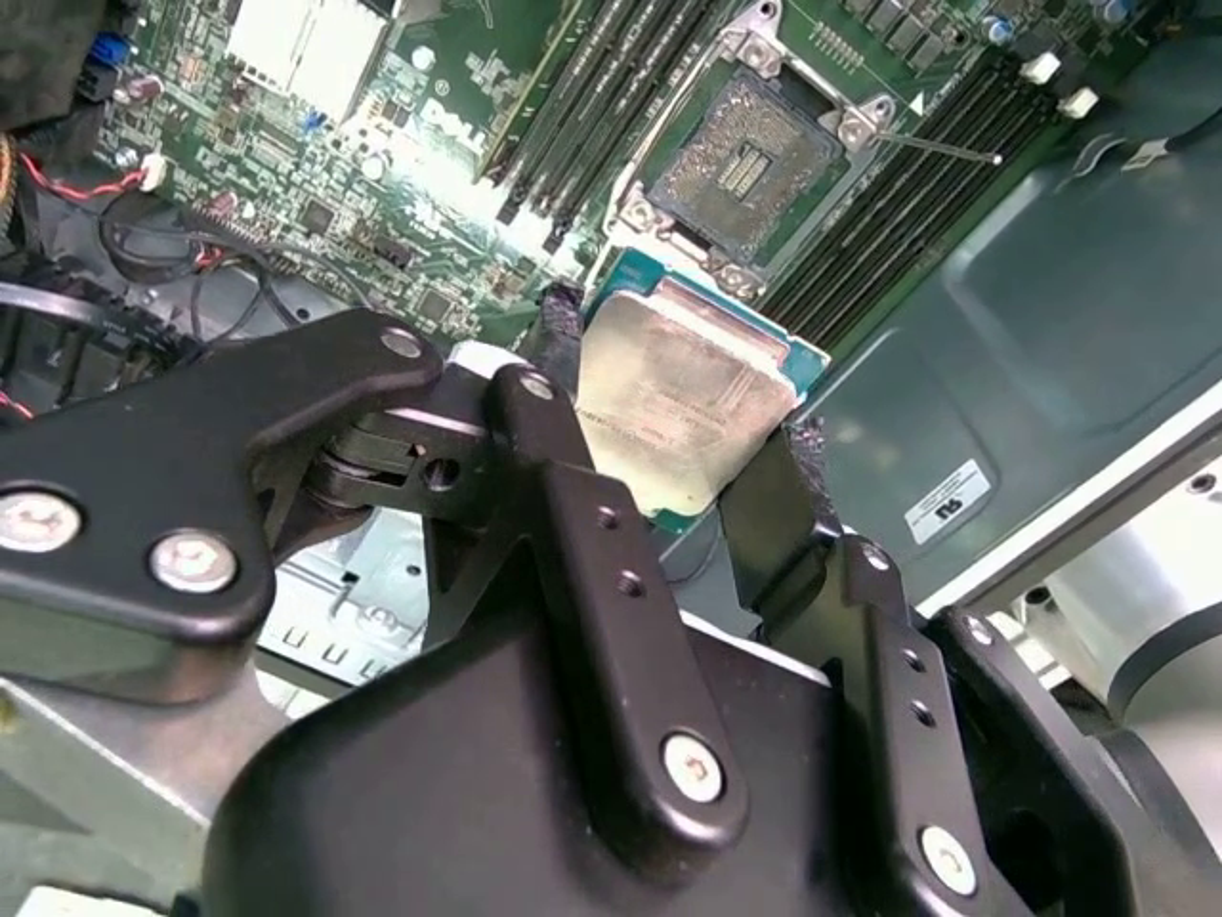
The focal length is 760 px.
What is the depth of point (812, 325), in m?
0.327
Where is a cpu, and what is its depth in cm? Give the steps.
Pixel: (678, 373)
Endpoints: (582, 338), (758, 449)
Span in pixels = √((758 - 582)² + (449 - 338)²) = 208 px
True span ≈ 4.2 cm
Depth = focal length × true span / span in pixels = 760 × 4.2 / 208 = 15.3 cm
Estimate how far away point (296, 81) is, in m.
0.274
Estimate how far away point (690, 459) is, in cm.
15.2
